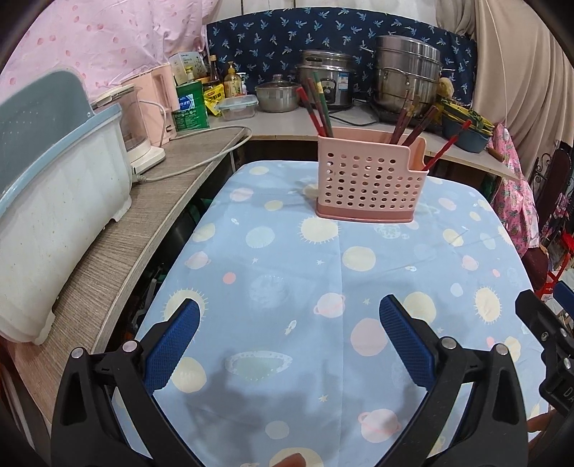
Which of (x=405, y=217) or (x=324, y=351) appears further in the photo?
(x=405, y=217)

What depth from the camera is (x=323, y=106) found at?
290 millimetres

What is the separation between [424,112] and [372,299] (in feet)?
2.62

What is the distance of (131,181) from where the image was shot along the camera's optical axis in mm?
316

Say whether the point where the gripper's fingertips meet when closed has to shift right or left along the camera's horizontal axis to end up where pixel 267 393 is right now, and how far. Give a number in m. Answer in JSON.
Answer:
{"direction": "left", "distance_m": 0.021}

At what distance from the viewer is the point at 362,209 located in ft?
1.18

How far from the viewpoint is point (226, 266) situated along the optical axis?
315 millimetres

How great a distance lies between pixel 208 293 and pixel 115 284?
0.13 metres

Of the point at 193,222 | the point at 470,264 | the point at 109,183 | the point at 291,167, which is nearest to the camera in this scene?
the point at 109,183

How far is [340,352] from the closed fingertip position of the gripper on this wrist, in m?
0.15

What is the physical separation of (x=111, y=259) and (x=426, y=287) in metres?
0.46

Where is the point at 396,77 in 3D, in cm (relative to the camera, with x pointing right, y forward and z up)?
(38.7, 56.9, 55.3)

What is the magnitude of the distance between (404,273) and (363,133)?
0.754ft

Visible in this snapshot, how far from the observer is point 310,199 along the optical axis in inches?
16.58

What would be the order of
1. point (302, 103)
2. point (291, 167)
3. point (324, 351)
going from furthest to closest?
point (302, 103) → point (291, 167) → point (324, 351)

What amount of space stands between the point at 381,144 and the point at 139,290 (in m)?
0.61

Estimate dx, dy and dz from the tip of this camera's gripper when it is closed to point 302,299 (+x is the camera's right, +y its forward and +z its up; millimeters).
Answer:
(19, 142, -49)

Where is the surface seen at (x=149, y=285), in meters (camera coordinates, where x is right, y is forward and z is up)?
(-0.321, 0.430, -0.123)

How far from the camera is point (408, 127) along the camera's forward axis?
69.2cm

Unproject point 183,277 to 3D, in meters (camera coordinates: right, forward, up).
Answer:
(-0.158, 0.302, -0.067)

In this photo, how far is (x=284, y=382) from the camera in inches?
7.82

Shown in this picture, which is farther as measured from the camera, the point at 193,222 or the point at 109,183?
the point at 193,222

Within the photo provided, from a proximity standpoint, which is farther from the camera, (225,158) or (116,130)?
(225,158)

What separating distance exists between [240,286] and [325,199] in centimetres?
19.4

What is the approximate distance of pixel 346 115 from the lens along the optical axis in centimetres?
74.8

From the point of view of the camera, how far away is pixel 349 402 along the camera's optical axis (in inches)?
6.93

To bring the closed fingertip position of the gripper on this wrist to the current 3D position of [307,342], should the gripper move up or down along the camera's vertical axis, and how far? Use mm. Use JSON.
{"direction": "down", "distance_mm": 91}
